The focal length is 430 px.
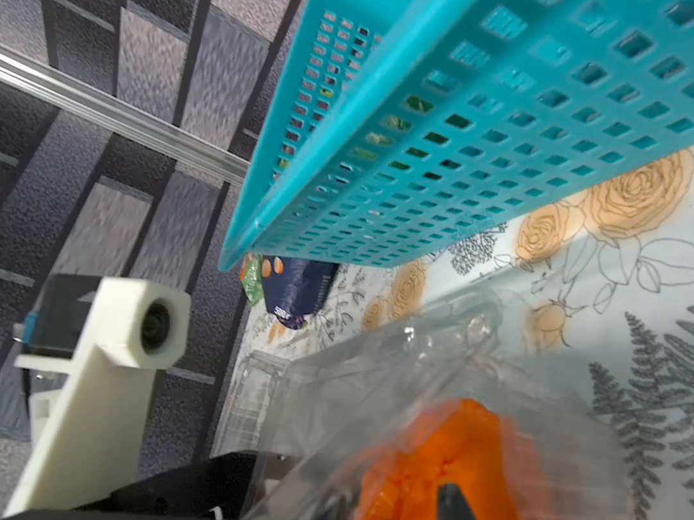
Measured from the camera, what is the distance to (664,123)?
11.4cm

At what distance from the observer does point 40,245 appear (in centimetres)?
65.1

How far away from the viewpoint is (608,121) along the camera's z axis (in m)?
0.115

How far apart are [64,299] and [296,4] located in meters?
0.469

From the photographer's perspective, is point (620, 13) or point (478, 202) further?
point (478, 202)

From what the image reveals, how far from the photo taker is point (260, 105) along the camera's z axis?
685 millimetres

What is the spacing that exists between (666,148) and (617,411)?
0.257 feet

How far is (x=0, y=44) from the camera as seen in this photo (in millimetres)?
668

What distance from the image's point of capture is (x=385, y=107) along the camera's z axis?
0.110 metres

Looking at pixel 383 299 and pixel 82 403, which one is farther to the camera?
pixel 383 299

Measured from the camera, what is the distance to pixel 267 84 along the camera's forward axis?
647 mm

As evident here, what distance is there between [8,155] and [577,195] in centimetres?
76.1

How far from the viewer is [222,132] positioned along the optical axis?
2.463 ft

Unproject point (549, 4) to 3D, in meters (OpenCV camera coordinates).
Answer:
(0.039, -0.046, 0.080)

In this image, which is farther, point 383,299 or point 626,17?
point 383,299

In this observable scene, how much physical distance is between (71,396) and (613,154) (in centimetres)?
19.6

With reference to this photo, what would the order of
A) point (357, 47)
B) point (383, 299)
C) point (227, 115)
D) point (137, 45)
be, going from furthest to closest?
point (227, 115) > point (137, 45) > point (357, 47) > point (383, 299)

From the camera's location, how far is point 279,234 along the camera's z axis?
0.733 feet

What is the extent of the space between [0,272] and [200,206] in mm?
279

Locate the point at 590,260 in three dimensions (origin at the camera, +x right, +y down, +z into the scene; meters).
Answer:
(0.090, 0.000, 0.152)

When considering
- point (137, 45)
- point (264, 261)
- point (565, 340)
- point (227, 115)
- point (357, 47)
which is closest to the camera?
point (565, 340)

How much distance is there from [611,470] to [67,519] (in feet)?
0.504

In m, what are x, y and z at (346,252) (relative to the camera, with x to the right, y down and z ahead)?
(0.001, -0.004, 0.251)
